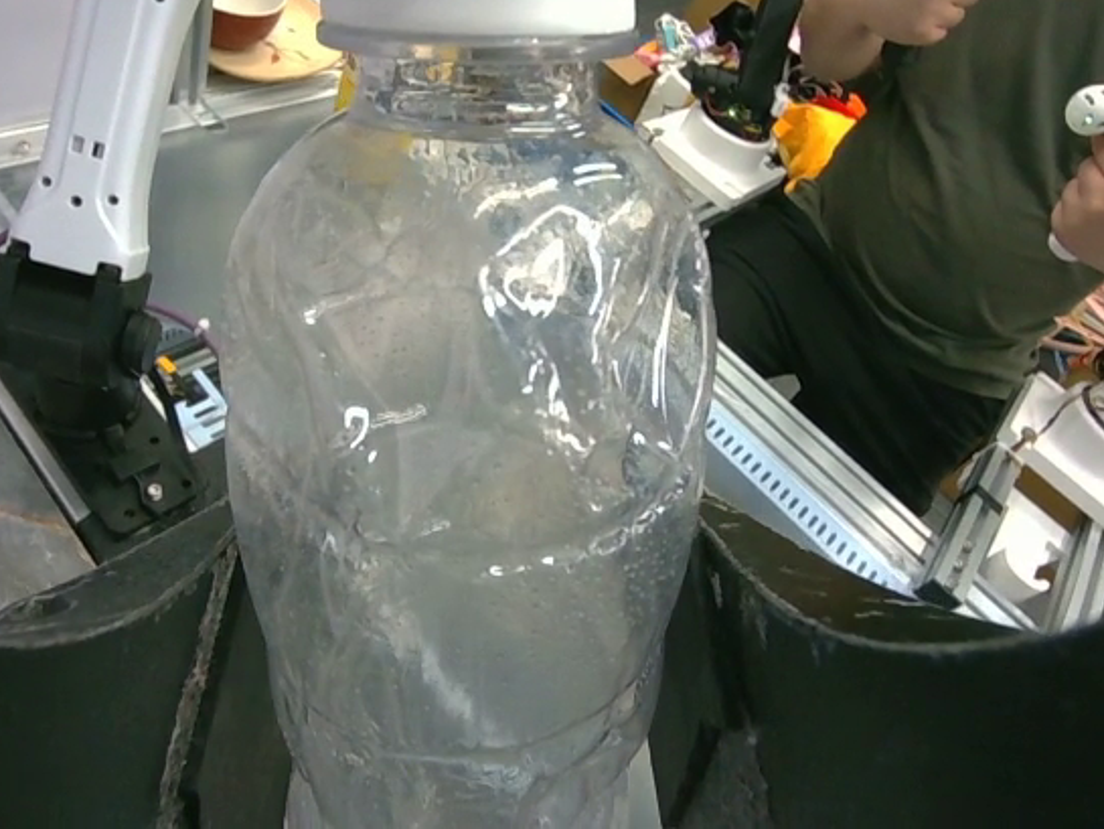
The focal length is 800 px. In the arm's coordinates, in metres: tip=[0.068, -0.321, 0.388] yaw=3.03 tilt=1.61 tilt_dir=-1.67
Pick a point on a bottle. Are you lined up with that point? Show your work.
Bottle: at (468, 367)
Going straight down, the gripper lands: below the image
Error right in the image ≈ -0.017 m
Error up in the image ≈ -0.030 m (measured in the arm's xy plane; from this camera angle, the point appears above the landing spot)
Image right, in the arm's axes = (cos(yaw), sin(yaw)) = (cos(3.03), sin(3.03)) = (-0.994, 0.111)
Image up, in the arm's axes = (-sin(yaw), cos(yaw)) = (-0.111, -0.994)
Move = error right × image right + error up × image up = -0.017 × (-0.994, 0.111) + (-0.030) × (-0.111, -0.994) = (0.020, 0.028) m
New position = tip + move = (0.068, -0.321) + (0.020, 0.028) = (0.088, -0.293) m
Distance to move = √(0.020² + 0.028²) = 0.034 m
Lined up (within 0.02 m)? 0.034 ≥ 0.02, so no
